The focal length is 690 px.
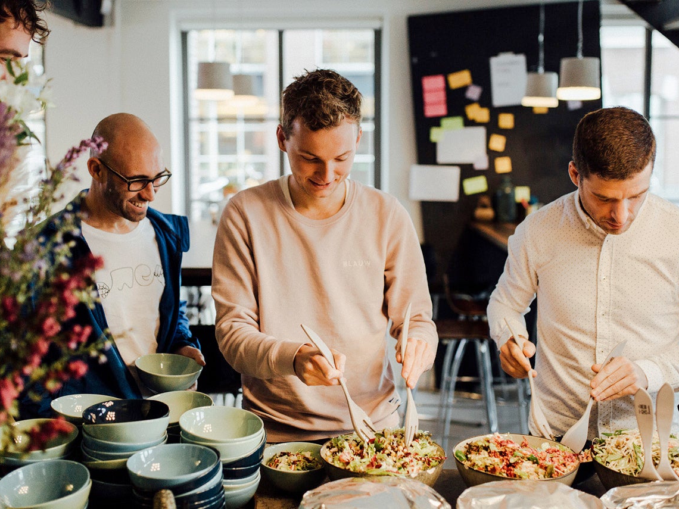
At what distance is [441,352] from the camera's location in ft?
19.4

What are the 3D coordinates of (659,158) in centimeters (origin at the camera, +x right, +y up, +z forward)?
(270, 82, 587)

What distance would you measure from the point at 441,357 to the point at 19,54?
4.94m

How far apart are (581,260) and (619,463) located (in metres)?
0.62

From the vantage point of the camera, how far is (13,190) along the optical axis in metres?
0.83

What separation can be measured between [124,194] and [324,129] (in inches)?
24.5

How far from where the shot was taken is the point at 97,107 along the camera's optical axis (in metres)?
5.78

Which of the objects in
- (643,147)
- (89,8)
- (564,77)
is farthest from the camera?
(89,8)

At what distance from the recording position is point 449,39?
5589 mm

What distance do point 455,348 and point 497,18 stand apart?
106 inches

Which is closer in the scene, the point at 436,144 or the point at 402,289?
the point at 402,289

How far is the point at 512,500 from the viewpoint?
113cm

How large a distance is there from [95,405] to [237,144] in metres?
5.15

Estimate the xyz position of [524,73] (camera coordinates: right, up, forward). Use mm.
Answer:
(1482, 1452, 5546)

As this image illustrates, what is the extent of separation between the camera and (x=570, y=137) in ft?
18.4

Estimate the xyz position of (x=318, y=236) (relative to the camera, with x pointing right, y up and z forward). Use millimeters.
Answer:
(-52, 45, 1693)

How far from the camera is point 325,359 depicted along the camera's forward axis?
4.54 feet

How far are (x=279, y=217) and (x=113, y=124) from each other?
56cm

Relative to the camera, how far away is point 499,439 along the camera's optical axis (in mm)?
1427

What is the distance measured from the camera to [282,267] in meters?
1.69

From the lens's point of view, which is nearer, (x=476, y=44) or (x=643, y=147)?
(x=643, y=147)

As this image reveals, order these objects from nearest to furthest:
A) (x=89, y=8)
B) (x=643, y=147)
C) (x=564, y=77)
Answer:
(x=643, y=147)
(x=564, y=77)
(x=89, y=8)

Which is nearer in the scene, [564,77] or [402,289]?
[402,289]
